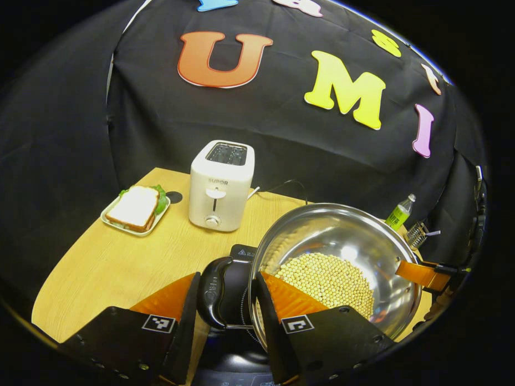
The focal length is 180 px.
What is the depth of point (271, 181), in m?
0.62
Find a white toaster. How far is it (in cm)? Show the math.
Location: (220, 186)
Endpoints: (190, 180), (249, 191)
Span in the image = sqrt((249 - 190)^2 + (191 - 180)^2) = 60 px
Physical span ≈ 10.8 cm
Depth = focal length * physical span / span in the image = 180 * 10.8 / 60 = 32.4 cm
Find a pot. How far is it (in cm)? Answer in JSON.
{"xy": [337, 263], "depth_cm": 21.0}
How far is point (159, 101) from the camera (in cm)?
46.7
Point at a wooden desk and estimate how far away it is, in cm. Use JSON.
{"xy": [118, 269], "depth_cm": 22.9}
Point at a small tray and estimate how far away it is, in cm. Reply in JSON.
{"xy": [143, 234], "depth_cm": 29.5}
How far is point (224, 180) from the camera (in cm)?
29.4
